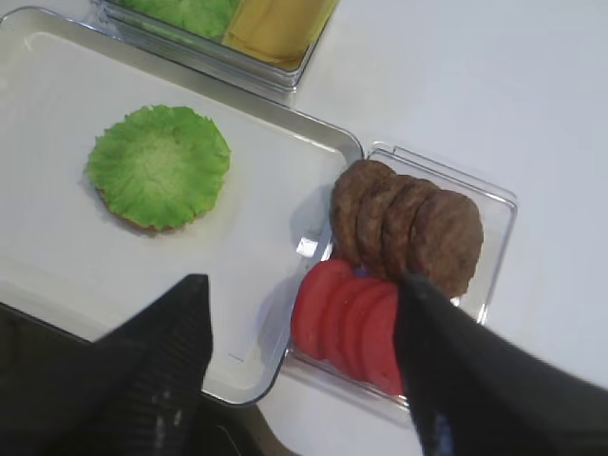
How much more must the gripper move forward for its fingers to be level with the patties at (408,227)? 230 mm.
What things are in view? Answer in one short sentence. There is a white tray, green lettuce, brown patties, red slices, yellow slices, clear containers and dark gripper fingers.
Is the patties at (408,227) on the left or right of the gripper as seen in the photo? Right.
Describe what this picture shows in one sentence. A view from above shows a white tray with a piece of green lettuce on it, next to a clear container of brown patties and red tomato-like slices, with another container of green and yellow items at the top and dark, blurry gripper fingers at the bottom.
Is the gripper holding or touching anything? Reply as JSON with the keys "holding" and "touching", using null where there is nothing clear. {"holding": null, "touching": null}
